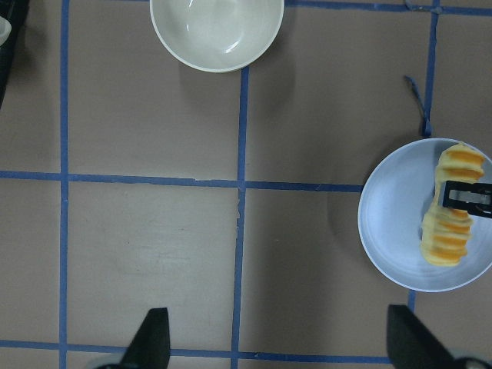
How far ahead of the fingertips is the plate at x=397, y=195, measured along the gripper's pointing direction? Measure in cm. 32.1 centimeters.
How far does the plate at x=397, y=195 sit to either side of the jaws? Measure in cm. 18.8 centimeters to the right, approximately.
